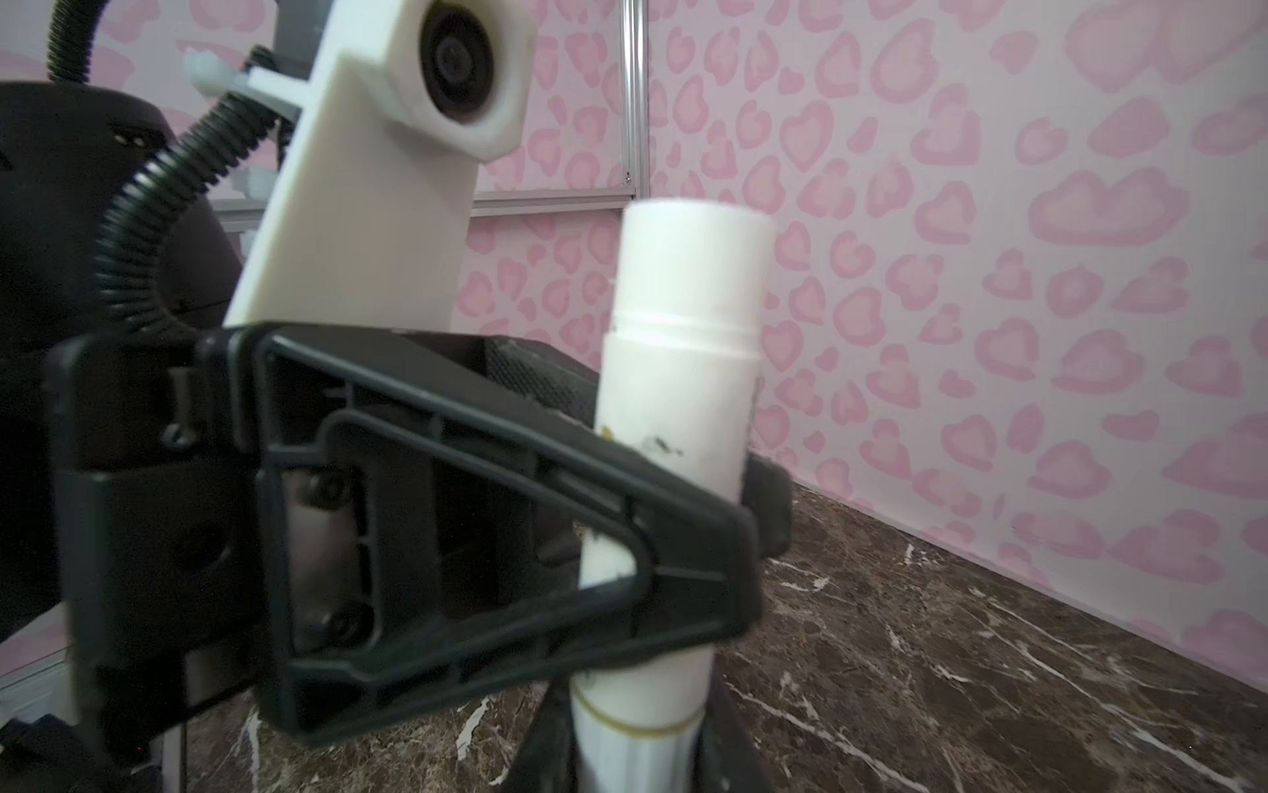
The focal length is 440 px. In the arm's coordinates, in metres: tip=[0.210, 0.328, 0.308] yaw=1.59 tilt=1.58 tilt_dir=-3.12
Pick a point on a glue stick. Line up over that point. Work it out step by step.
Glue stick: pixel (679, 384)
Where the gripper would land: (625, 652)
Error right in the image ~ 0.011 m
Error up in the image ~ -0.005 m, after correcting for the viewing angle (in raw pixels, the point is above the landing spot)
Image right, in the arm's axes = (cos(yaw), sin(yaw)) = (cos(1.59), sin(1.59)) = (-0.019, 1.000)
Image up, in the arm's axes = (-sin(yaw), cos(yaw)) = (-1.000, -0.019)
Move = error right * image right + error up * image up = 0.011 * (-0.019, 1.000) + (-0.005) * (-1.000, -0.019) = (0.005, 0.011) m
Goal = tip + move = (0.210, 0.328) + (0.005, 0.011) = (0.215, 0.339) m
Distance to move = sqrt(0.005**2 + 0.011**2) = 0.012 m
Lined up to begin with (within 0.02 m)? 0.012 < 0.02, so yes
